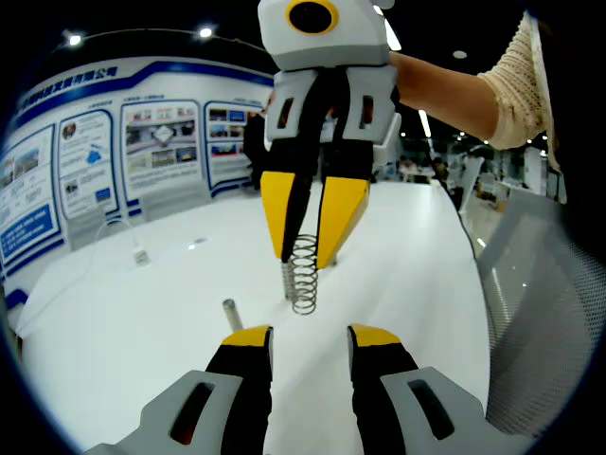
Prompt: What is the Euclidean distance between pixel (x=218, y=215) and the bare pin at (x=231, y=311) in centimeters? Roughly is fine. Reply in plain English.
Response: It comes to 68 cm.

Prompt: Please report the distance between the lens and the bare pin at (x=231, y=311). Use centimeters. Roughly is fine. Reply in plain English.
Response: Depth: 15 cm.

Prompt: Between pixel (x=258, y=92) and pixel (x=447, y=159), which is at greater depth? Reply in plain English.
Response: Looks like pixel (x=447, y=159).

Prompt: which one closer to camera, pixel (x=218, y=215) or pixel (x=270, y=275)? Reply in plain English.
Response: Going with pixel (x=270, y=275).

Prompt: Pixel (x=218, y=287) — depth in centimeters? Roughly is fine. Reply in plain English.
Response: Pixel (x=218, y=287) sits about 28 cm away.

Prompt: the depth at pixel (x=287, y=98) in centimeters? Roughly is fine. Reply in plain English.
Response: Looks like 11 cm.

